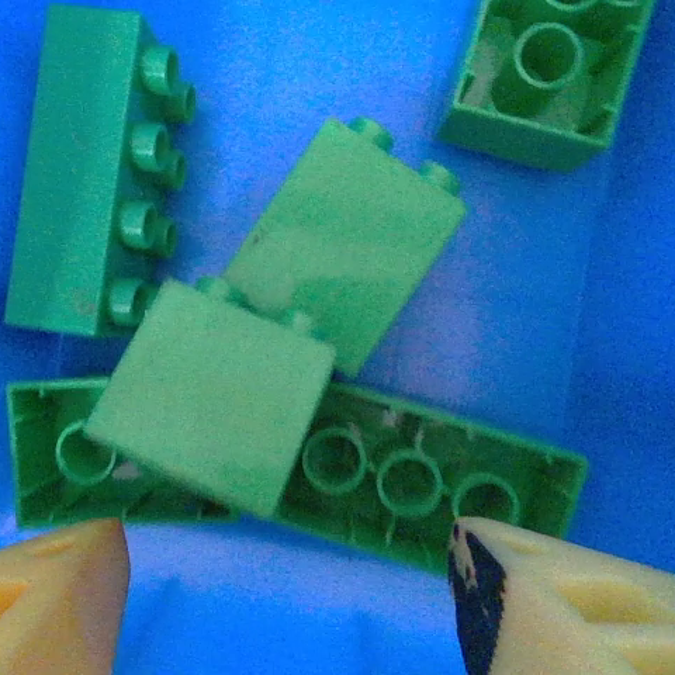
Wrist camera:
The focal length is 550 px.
Input: One statement says the small green lego at pixel (80, 471) is right of the image centre; another says it is left. Which should be rejected, the first or the second?
Output: the first
Input: If the gripper drifted off the small green lego at pixel (80, 471) and ended up over the green brick at pixel (352, 231), which way did it drift, left or right?
Output: right
